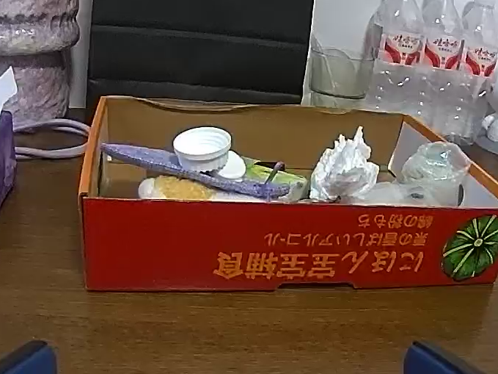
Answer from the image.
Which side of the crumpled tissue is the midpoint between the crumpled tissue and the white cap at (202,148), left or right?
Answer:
left
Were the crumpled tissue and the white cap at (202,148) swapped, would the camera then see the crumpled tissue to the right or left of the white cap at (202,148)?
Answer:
left
